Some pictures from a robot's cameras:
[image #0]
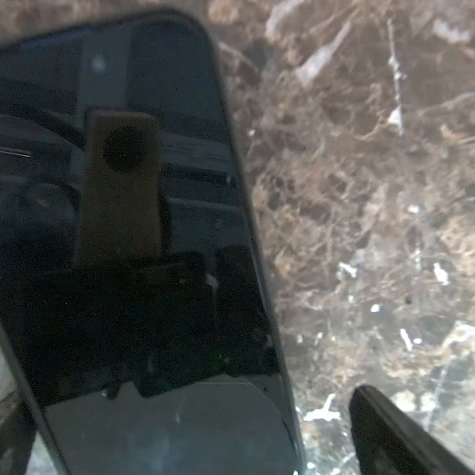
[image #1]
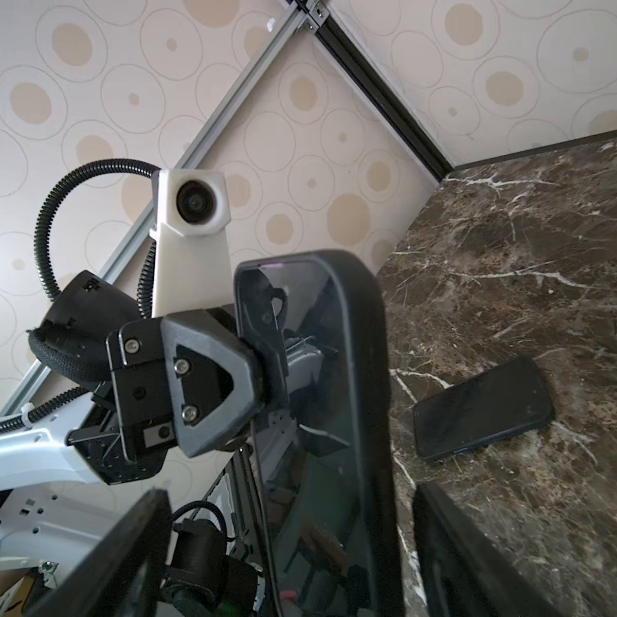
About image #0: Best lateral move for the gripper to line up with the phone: left.
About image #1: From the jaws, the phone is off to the right as seen in the photo.
